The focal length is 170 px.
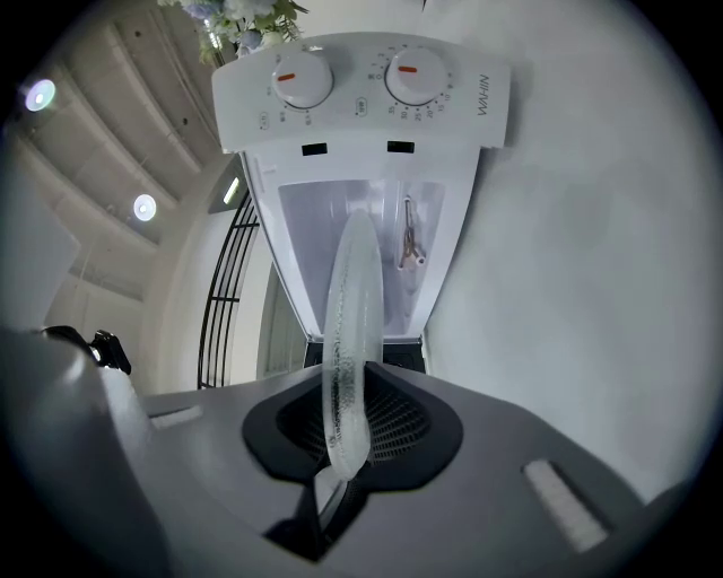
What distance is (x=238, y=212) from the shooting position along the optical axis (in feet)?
9.44

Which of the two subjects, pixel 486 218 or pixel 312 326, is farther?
pixel 312 326

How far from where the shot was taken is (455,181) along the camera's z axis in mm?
149

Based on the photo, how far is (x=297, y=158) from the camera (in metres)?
0.13

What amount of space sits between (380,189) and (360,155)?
0.989ft

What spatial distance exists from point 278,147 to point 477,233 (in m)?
0.23

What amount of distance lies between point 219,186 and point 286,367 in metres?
4.44

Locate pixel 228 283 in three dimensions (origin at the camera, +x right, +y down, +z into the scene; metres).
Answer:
(-2.265, -0.019, 2.465)

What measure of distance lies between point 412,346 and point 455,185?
0.974 ft

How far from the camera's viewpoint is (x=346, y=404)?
0.08 metres

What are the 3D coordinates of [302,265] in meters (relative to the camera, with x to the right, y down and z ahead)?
(-0.084, -0.027, 0.230)

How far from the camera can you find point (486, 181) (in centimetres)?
15.1

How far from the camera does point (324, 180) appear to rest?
0.502ft

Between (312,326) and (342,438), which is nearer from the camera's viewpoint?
(342,438)

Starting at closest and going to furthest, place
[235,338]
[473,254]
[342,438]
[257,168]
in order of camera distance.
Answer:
[342,438] → [257,168] → [473,254] → [235,338]

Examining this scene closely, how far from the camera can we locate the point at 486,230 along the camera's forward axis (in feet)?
0.54

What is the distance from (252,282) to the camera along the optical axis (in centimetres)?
231.4

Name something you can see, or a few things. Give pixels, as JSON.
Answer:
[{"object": "plate", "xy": [350, 292]}]
